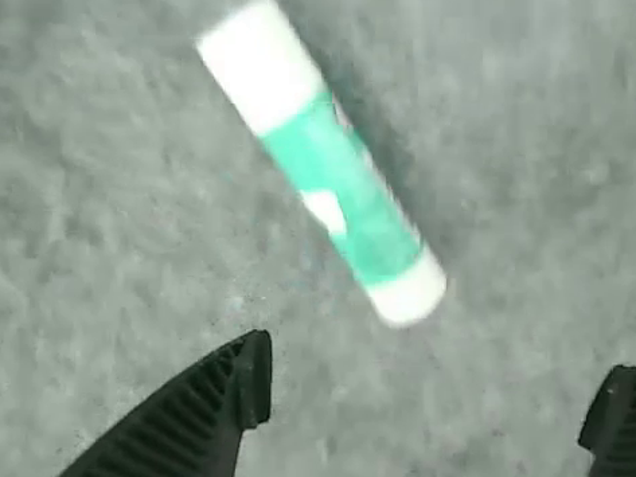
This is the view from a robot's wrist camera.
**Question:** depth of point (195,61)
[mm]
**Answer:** 148 mm

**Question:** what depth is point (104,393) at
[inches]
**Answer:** 7.9 in

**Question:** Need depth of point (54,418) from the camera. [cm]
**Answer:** 20.6 cm

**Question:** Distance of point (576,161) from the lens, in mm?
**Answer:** 154 mm

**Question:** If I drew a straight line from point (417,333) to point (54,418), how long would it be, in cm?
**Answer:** 12.6 cm

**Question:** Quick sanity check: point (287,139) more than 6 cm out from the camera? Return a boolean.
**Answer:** True

